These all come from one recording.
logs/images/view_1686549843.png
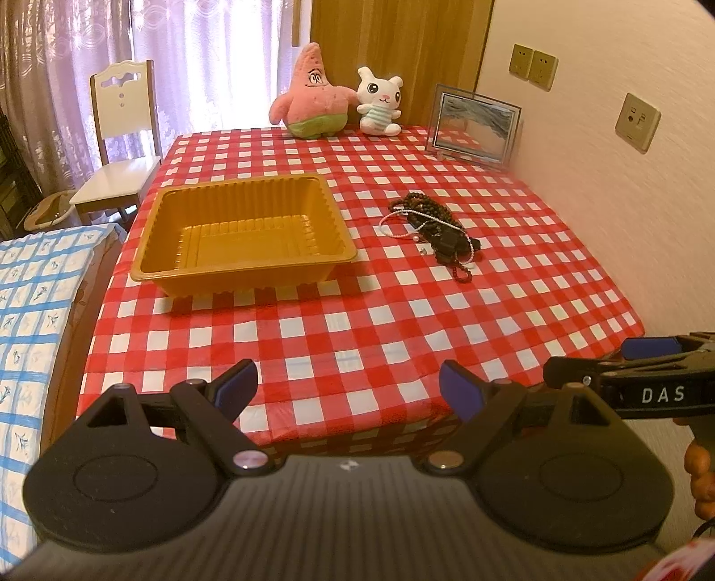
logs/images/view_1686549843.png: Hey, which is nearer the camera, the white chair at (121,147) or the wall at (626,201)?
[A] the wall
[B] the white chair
[A] the wall
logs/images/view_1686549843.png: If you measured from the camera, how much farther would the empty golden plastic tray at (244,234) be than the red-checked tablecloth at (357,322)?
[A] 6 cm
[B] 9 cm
[B] 9 cm
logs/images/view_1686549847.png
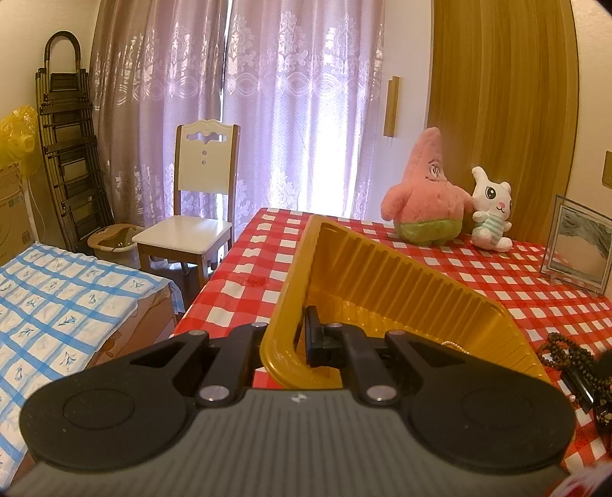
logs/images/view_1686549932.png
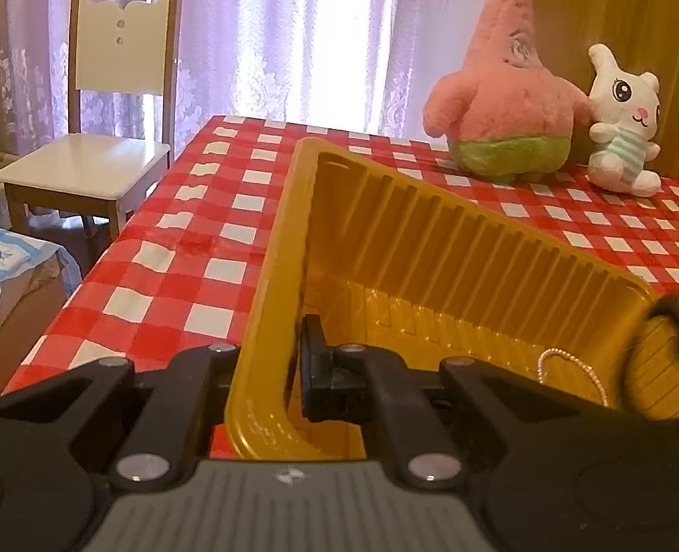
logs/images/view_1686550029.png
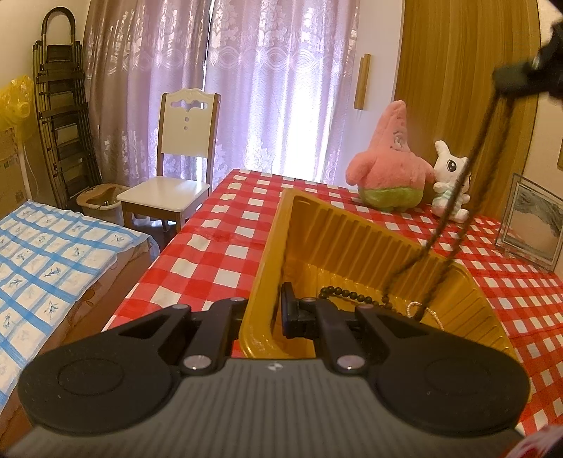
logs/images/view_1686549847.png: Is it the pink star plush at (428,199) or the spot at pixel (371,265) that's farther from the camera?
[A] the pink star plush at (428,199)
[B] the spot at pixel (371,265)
[A] the pink star plush at (428,199)
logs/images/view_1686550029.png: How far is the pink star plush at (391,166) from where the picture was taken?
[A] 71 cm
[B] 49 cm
[B] 49 cm
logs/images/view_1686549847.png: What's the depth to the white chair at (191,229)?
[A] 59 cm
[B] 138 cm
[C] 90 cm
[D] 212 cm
[B] 138 cm
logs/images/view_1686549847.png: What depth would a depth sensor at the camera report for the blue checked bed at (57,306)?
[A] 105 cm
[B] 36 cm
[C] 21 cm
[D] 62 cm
[D] 62 cm
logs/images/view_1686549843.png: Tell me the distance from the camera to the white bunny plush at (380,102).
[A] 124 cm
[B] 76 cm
[B] 76 cm
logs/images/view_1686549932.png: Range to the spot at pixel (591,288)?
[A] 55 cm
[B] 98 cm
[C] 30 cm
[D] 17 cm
[C] 30 cm
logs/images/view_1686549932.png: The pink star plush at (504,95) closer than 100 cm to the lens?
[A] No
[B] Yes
[B] Yes
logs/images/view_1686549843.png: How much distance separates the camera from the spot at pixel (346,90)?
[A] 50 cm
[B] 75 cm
[B] 75 cm
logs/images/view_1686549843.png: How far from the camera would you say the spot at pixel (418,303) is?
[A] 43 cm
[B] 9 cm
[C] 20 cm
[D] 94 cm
[A] 43 cm
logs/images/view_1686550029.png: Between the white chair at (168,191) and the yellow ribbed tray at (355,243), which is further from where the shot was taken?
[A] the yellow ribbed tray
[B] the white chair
[B] the white chair
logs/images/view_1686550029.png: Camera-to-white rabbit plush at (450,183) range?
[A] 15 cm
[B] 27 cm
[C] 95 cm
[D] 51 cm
[D] 51 cm
